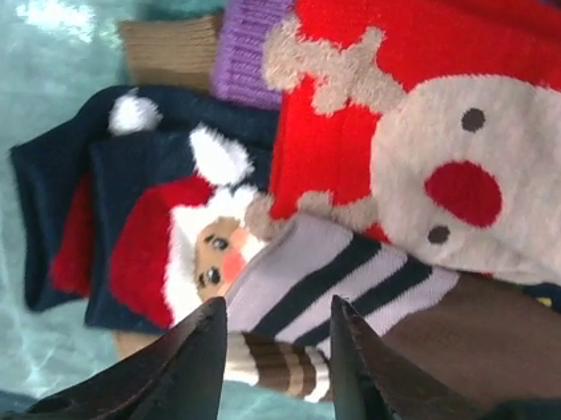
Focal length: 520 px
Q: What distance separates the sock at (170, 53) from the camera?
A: About 0.158 metres.
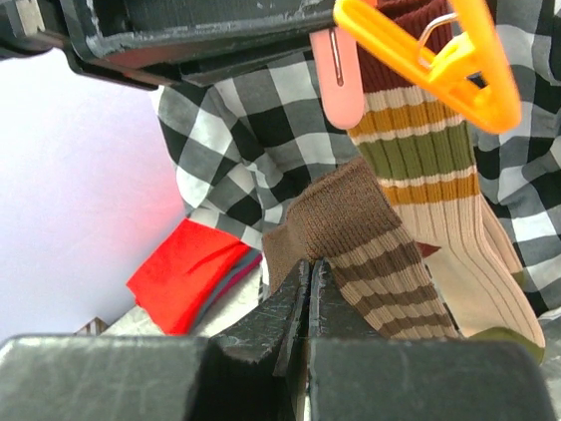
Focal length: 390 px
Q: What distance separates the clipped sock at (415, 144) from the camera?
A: About 0.229 metres.
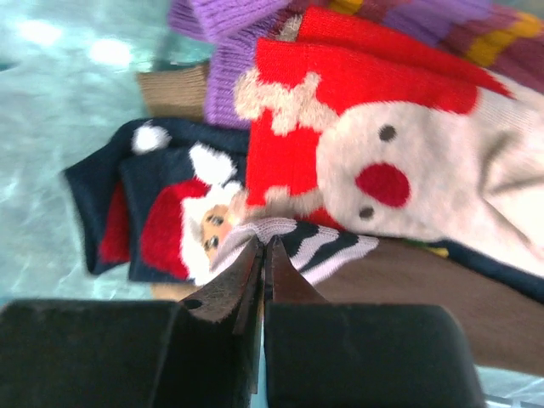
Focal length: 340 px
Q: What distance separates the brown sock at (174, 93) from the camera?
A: About 0.144 metres.
